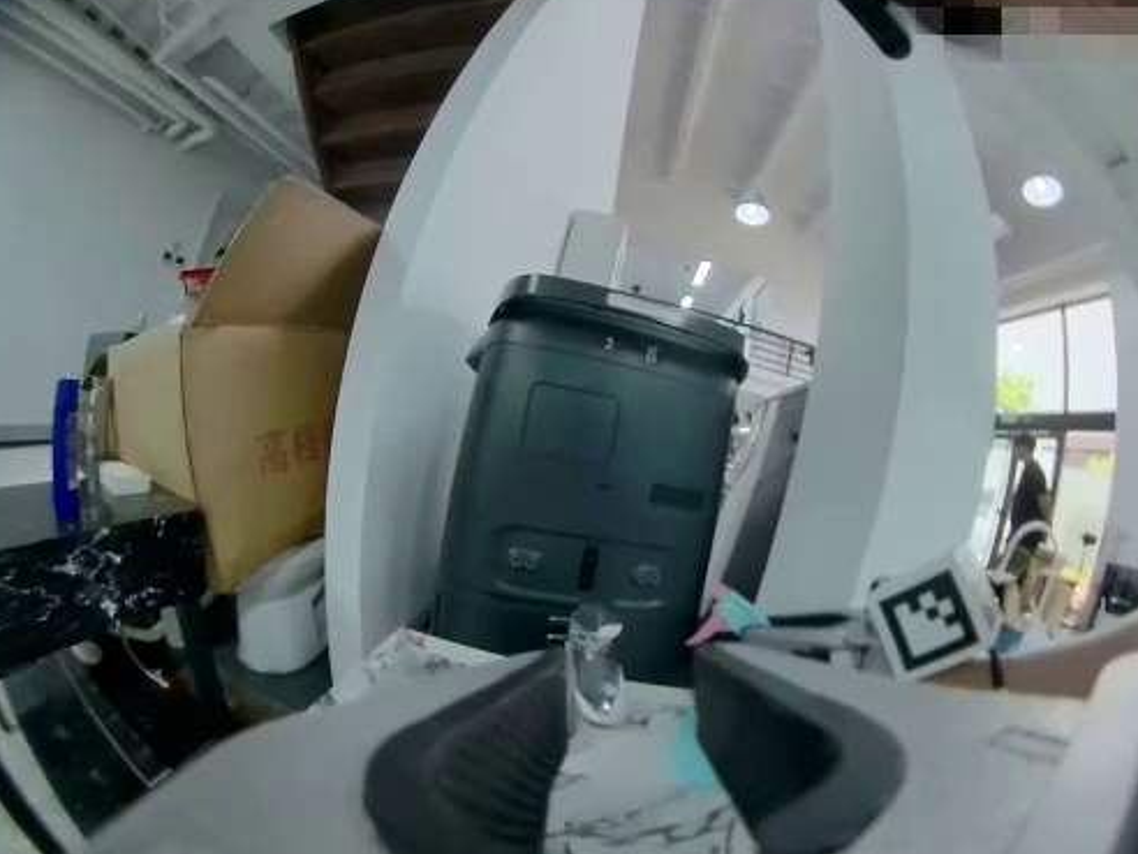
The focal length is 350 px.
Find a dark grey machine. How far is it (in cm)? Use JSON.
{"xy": [590, 470], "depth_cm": 60.2}
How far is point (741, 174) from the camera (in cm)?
401.1
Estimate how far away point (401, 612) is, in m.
0.718
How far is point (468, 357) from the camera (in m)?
0.666
